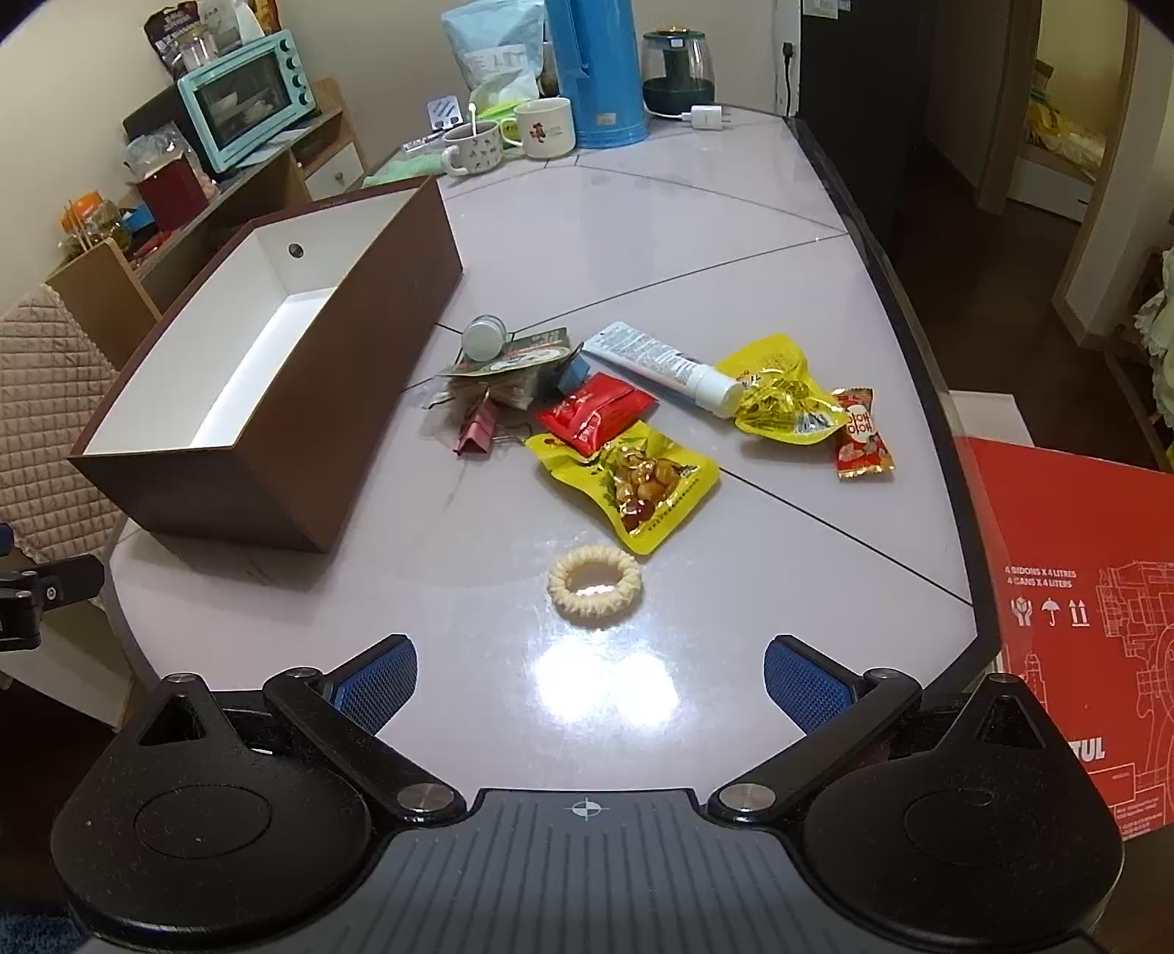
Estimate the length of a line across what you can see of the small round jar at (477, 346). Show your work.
True size ≈ 4.1 cm
Edges: (464, 360), (502, 322)
Size in pixels = sqrt((502 - 464)^2 + (360 - 322)^2) = 54 px
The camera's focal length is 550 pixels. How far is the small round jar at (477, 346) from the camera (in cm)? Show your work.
Depth = focal length * true size / size in pixels = 550 * 4.1 / 54 = 41.8 cm
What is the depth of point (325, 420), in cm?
32.8
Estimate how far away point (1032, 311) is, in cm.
145.5
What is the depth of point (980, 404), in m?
0.87
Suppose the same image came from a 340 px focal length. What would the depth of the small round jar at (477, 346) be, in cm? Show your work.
Depth = focal length * true size / size in pixels = 340 * 4.1 / 54 = 25.8 cm
